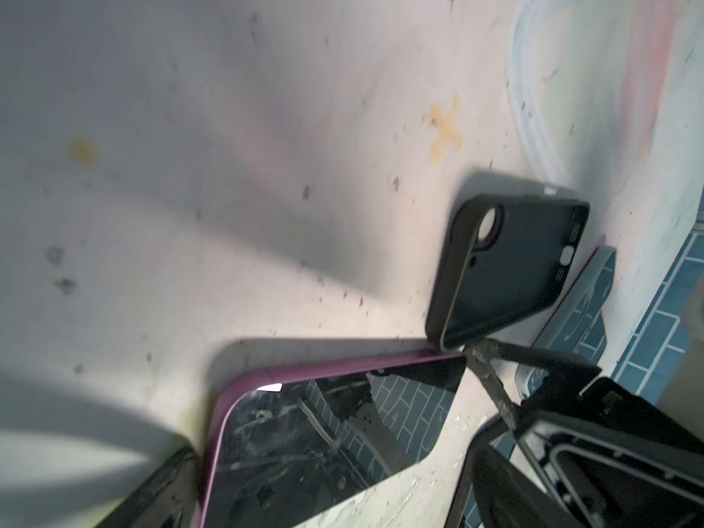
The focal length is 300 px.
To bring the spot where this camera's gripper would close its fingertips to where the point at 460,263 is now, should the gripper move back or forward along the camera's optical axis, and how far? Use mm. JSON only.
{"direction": "forward", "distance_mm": 45}

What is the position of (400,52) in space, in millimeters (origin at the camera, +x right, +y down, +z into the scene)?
(14, -60, 97)

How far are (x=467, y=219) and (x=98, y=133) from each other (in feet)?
0.412

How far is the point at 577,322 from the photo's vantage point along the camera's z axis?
28.9 centimetres

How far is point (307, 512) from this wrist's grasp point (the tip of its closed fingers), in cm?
4.8

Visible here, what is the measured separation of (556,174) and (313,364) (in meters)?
0.183

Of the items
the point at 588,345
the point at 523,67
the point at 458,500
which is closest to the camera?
the point at 523,67

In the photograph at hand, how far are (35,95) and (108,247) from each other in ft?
0.089

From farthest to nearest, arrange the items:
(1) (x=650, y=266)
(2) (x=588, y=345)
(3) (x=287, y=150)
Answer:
1. (1) (x=650, y=266)
2. (2) (x=588, y=345)
3. (3) (x=287, y=150)

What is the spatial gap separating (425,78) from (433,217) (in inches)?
1.86

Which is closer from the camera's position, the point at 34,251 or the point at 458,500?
the point at 34,251

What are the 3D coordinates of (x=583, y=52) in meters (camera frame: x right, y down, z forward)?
(0.116, -0.099, 0.167)

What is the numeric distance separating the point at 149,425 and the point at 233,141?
0.076 meters

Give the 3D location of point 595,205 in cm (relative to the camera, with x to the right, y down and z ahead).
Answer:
(19.3, -4.2, 25.5)

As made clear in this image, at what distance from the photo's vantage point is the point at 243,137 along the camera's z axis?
0.075 meters

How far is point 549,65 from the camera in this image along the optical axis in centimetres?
15.1

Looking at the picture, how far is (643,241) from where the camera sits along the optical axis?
41.0cm

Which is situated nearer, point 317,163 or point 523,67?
point 317,163

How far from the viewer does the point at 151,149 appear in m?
0.063

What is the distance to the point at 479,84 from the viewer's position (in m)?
0.125

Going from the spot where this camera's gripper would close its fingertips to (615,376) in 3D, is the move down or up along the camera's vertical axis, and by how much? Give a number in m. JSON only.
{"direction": "down", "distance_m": 0.189}

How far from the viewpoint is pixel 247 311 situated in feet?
0.286

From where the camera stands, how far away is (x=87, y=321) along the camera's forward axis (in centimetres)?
6.3

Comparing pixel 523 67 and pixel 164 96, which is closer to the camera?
pixel 164 96

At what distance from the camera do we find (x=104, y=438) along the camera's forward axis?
70 millimetres

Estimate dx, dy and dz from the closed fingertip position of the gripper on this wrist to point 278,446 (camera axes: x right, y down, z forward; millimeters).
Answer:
(-19, 1, 8)

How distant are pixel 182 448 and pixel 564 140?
0.762ft
